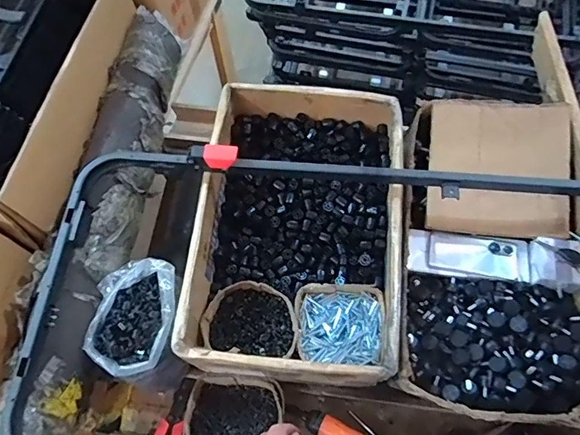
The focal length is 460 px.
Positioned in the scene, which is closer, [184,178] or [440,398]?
[440,398]

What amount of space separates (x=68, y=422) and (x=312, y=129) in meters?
0.670

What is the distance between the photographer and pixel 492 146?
0.864 m

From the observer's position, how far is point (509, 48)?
1321mm

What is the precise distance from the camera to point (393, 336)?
69.8 cm

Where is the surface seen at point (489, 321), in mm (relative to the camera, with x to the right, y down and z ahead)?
(338, 176, 773)

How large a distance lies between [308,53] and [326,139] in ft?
2.480

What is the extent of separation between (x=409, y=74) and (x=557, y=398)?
110.4cm

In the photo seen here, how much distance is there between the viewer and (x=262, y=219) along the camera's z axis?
91.5 centimetres

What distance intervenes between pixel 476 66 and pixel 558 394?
1.027 meters

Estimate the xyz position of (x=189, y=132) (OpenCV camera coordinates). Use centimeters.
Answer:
(-24.5, -20.7, 113.6)

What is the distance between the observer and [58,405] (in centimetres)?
69.4

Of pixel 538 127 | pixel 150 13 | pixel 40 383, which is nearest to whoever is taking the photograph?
pixel 40 383

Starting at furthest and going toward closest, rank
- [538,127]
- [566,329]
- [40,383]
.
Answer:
[538,127] > [566,329] > [40,383]

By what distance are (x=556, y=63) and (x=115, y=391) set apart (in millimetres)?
1069

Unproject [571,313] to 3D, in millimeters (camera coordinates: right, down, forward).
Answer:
(489, 166, 789)

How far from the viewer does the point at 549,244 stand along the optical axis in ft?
2.651

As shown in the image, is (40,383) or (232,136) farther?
(232,136)

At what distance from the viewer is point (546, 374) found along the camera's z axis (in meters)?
0.729

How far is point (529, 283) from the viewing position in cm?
81.1

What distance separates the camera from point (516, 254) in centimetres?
83.3

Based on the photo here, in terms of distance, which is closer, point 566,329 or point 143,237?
point 566,329

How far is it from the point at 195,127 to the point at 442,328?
729 millimetres
